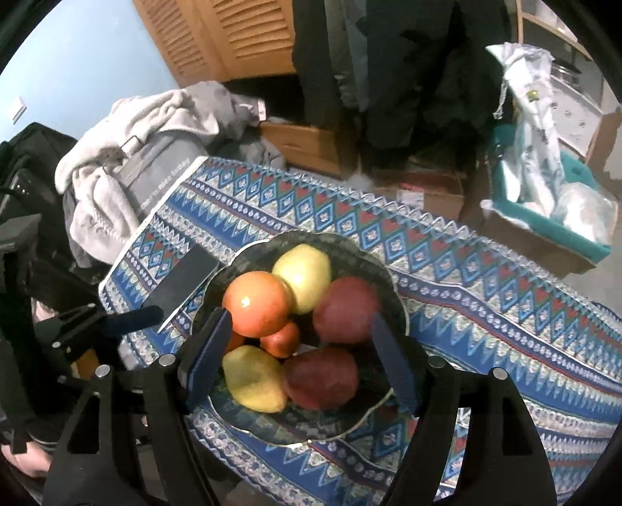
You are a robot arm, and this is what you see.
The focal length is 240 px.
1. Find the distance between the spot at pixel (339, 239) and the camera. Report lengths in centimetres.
Roughly 27.5 centimetres from the viewpoint.
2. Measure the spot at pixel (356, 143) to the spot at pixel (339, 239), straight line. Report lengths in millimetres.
I get 635 millimetres.
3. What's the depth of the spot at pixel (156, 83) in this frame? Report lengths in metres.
0.740 metres, roughly.
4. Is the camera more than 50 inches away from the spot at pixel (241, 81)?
No
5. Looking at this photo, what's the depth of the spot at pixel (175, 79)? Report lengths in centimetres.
The spot at pixel (175, 79) sits about 78.4 centimetres away.
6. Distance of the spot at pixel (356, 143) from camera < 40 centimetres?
No
